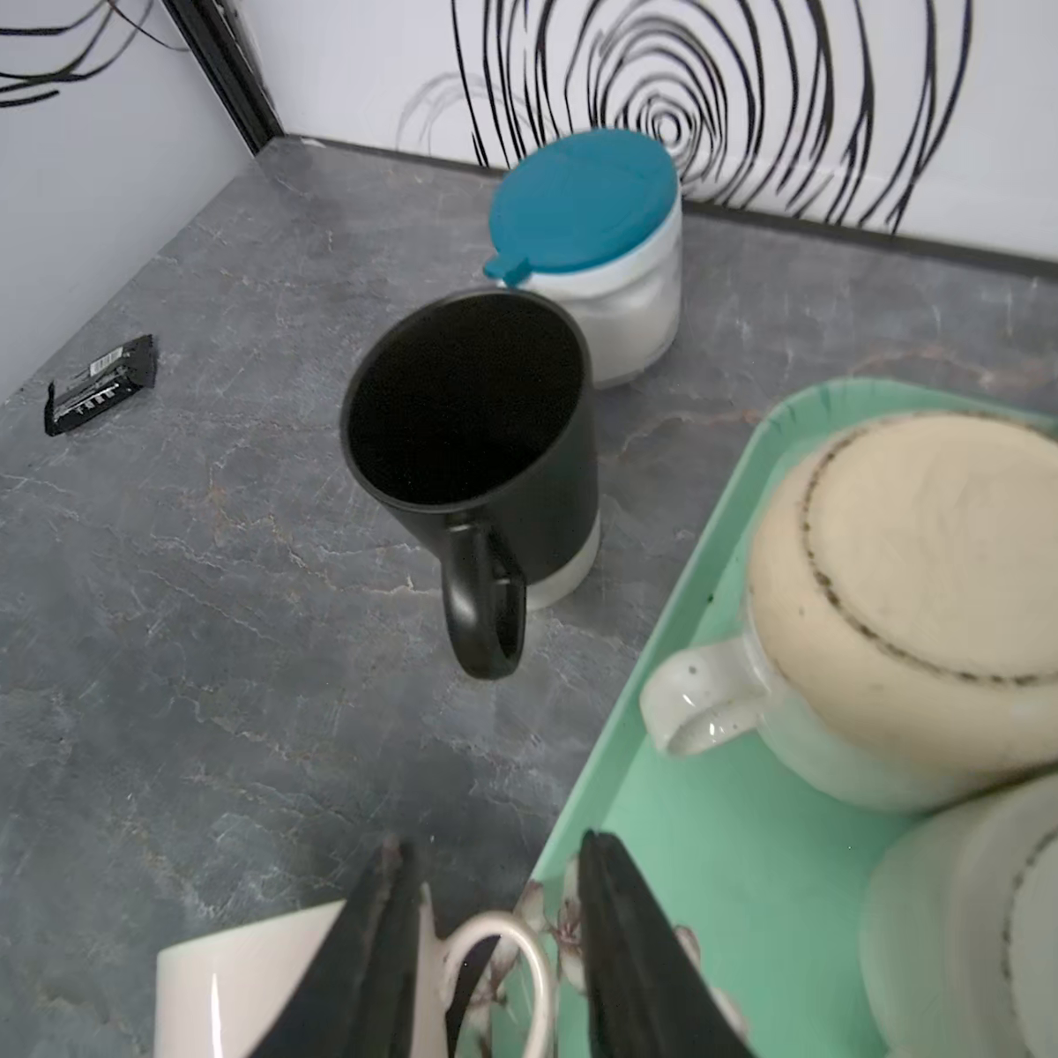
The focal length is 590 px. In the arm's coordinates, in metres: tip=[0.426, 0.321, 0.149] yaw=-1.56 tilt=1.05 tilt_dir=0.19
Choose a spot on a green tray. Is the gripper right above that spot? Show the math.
Green tray: at (755, 853)
Going straight down, the gripper lands at: (608, 893)
Gap right in the image ≈ 0.050 m
Gap up in the image ≈ 0.009 m
Image right, in the arm's axes = (cos(yaw), sin(yaw)) = (cos(-1.56), sin(-1.56)) = (0.011, -1.000)
Image up, in the arm's axes = (-sin(yaw), cos(yaw)) = (1.000, 0.011)
Move = gap right * image right + gap up * image up = 0.050 * (0.011, -1.000) + 0.009 * (1.000, 0.011) = (0.010, -0.050) m
New position = tip + move = (0.426, 0.321) + (0.010, -0.050) = (0.436, 0.271) m
Length of the move = sqrt(0.010^2 + (-0.050)^2) = 0.051 m
Lined up (within 0.02 m)? 0.051 >= 0.02, so no
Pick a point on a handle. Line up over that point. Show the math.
Handle: at (484, 597)
Going straight down, the gripper lands at: (608, 893)
Gap right in the image ≈ -0.018 m
Gap up in the image ≈ 0.070 m
Image right, in the arm's axes = (cos(yaw), sin(yaw)) = (cos(-1.56), sin(-1.56)) = (0.011, -1.000)
Image up, in the arm's axes = (-sin(yaw), cos(yaw)) = (1.000, 0.011)
Move = gap right * image right + gap up * image up = -0.018 * (0.011, -1.000) + 0.070 * (1.000, 0.011) = (0.070, 0.019) m
New position = tip + move = (0.426, 0.321) + (0.070, 0.019) = (0.496, 0.340) m
Length of the move = sqrt(0.070^2 + 0.019^2) = 0.073 m
Lined up before the move (within 0.02 m)? 0.073 >= 0.02, so no
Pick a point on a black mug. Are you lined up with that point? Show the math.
Black mug: at (466, 409)
Going straight down, the gripper lands at: (608, 893)
Gap right in the image ≈ -0.032 m
Gap up in the image ≈ 0.158 m
Image right, in the arm's axes = (cos(yaw), sin(yaw)) = (cos(-1.56), sin(-1.56)) = (0.011, -1.000)
Image up, in the arm's axes = (-sin(yaw), cos(yaw)) = (1.000, 0.011)
Move = gap right * image right + gap up * image up = -0.032 * (0.011, -1.000) + 0.158 * (1.000, 0.011) = (0.158, 0.034) m
New position = tip + move = (0.426, 0.321) + (0.158, 0.034) = (0.584, 0.355) m
Length of the move = sqrt(0.158^2 + 0.034^2) = 0.162 m
Lined up (within 0.02 m)? 0.162 >= 0.02, so no
